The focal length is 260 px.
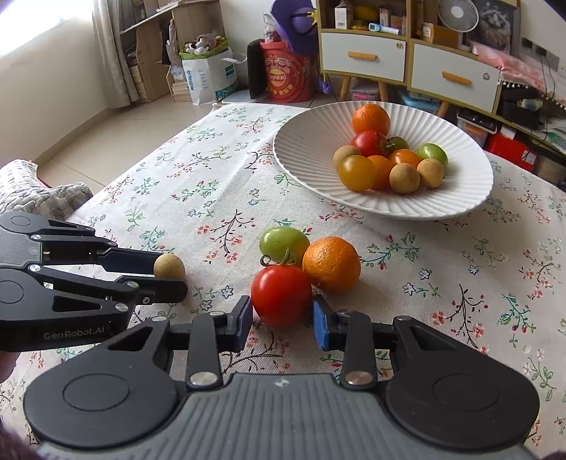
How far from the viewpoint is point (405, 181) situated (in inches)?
7.29

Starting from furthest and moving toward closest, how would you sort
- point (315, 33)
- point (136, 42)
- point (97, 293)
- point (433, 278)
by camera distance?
point (136, 42)
point (315, 33)
point (433, 278)
point (97, 293)

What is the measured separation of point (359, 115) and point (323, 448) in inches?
10.51

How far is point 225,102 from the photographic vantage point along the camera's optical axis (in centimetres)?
130.3

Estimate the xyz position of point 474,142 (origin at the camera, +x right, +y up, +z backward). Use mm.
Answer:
(195, 98, -198)

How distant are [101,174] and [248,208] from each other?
1.19 m

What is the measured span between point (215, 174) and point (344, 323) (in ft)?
0.75

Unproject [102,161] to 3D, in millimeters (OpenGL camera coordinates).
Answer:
(-963, 426, -1134)

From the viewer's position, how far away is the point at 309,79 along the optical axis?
1147 mm

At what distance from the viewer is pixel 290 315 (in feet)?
0.47

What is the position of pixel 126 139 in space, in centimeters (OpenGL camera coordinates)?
(-89.3, 58.2, -125.8)

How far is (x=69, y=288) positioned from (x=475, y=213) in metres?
0.31

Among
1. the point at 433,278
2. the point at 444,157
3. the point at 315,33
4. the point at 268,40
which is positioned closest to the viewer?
the point at 433,278

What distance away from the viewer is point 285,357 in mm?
143

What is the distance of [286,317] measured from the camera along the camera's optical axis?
0.469 ft

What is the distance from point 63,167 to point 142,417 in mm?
1854

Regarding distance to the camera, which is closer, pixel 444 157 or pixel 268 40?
pixel 444 157

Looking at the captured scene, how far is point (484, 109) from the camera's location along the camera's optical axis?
690 millimetres

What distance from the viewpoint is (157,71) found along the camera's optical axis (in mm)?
1574

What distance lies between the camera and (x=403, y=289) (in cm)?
16.0

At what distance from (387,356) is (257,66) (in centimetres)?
135.8

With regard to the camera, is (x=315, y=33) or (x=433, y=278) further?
(x=315, y=33)

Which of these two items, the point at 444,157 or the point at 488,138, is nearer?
the point at 444,157
